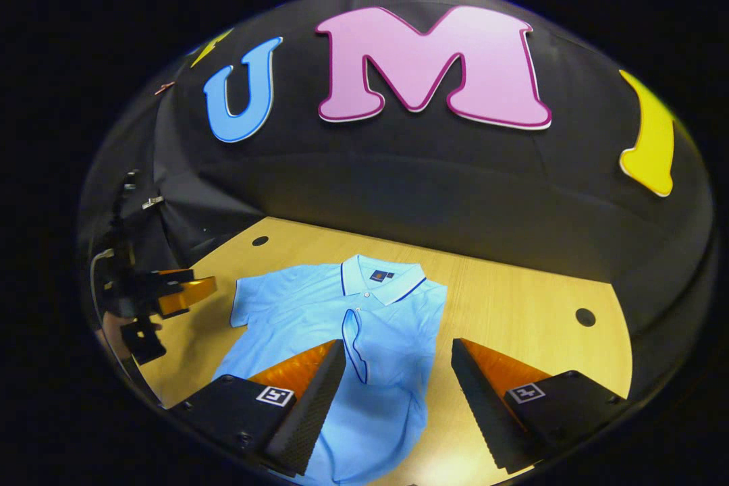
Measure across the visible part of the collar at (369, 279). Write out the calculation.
Actual span ~ 15.3 cm
Edge pixels: (341, 275), (416, 287)
Span in the image = sqrt((416 - 341)**2 + (287 - 275)**2) = 76 px
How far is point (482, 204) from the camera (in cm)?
35.0
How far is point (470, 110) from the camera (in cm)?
22.8
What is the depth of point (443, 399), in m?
0.210
